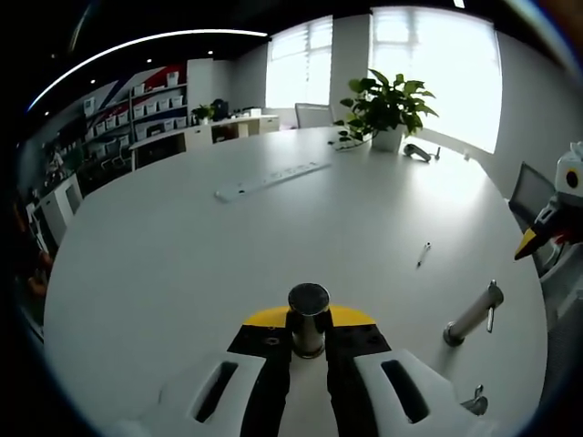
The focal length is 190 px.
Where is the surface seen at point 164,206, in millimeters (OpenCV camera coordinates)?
(-265, -31, 292)

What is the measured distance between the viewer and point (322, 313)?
0.088 metres

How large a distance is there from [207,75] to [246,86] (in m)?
1.194

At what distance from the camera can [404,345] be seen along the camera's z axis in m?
0.121

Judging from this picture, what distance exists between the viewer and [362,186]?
0.381m

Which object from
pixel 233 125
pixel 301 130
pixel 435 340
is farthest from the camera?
pixel 233 125

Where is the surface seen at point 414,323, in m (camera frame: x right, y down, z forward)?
(0.099, 0.092, 0.137)

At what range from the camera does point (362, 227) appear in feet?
0.854

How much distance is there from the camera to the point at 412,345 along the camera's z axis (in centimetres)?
11.9

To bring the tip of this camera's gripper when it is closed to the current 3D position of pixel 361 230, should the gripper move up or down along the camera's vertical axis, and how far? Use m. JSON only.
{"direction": "up", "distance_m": 0.047}

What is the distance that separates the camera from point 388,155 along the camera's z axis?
66.8 cm

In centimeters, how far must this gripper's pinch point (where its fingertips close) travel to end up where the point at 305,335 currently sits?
1.8

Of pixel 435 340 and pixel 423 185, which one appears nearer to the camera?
pixel 435 340

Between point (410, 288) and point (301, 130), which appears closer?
point (410, 288)

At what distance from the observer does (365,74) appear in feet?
6.278

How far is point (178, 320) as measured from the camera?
12.9 cm

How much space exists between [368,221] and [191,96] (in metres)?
5.238

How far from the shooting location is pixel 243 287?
17.1cm

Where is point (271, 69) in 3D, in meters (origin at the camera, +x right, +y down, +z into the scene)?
(-0.717, -3.212, 3.056)

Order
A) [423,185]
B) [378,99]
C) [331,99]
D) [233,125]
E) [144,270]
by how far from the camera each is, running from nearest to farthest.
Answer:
[144,270] < [423,185] < [378,99] < [331,99] < [233,125]

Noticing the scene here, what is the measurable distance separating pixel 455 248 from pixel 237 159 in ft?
1.858

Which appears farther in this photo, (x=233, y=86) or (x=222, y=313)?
(x=233, y=86)

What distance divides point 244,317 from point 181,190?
0.330m

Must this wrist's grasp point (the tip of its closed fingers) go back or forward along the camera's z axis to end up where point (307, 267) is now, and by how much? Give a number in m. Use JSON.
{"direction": "forward", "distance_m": 0.081}

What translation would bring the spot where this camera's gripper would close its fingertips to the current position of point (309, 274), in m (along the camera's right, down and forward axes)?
(0.001, -0.006, 0.074)

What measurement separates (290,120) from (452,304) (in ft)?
12.458

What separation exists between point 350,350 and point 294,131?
112.3 centimetres
